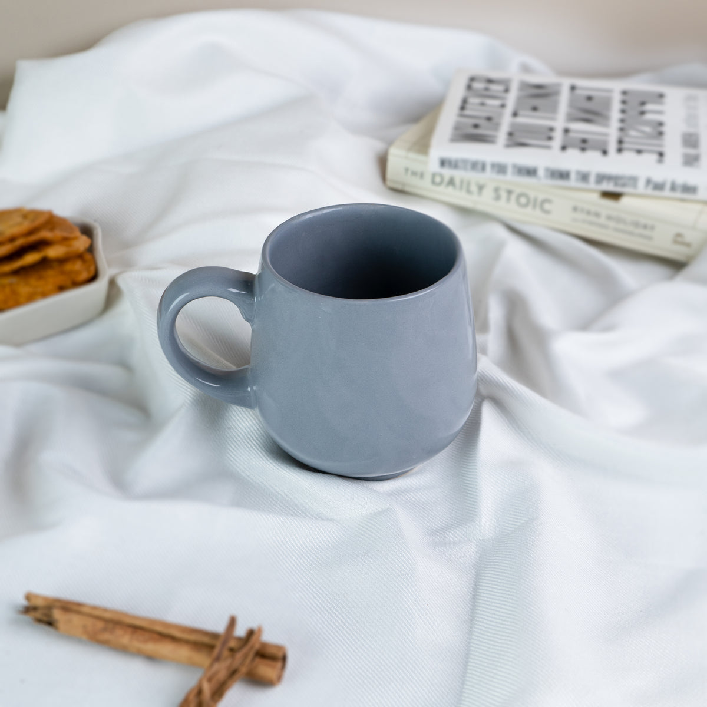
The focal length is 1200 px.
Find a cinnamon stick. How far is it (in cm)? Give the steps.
Position in the image: (149, 636)
Edges: (24, 608), (283, 666)
Apparent span = √((283 - 24)² + (666 - 608)²) = 265 px
Actual span ≈ 9.6 cm
Depth = focal length × actual span / apparent span = 1200 × 9.6 / 265 = 43.5 cm
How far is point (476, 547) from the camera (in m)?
0.48
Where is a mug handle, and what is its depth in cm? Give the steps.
Position in the image: (175, 349)
Edges: (199, 268), (216, 396)
Apparent span = √((216 - 199)² + (396 - 268)²) = 129 px
Actual span ≈ 5.1 cm
Depth = focal length × actual span / apparent span = 1200 × 5.1 / 129 = 47.4 cm
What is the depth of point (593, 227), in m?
0.67
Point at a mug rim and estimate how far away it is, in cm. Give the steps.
Position in the image: (361, 205)
Edges: (262, 248), (463, 255)
Apparent span = √((463 - 262)² + (255 - 248)²) = 201 px
Actual span ≈ 7.7 cm
Depth = focal length × actual span / apparent span = 1200 × 7.7 / 201 = 46.0 cm
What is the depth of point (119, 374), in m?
0.58
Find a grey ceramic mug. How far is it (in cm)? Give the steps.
Position in the image: (346, 339)
Edges: (165, 291), (473, 370)
Apparent span = √((473 - 165)² + (370 - 291)²) = 318 px
Actual span ≈ 12.3 cm
Depth = focal length × actual span / apparent span = 1200 × 12.3 / 318 = 46.4 cm
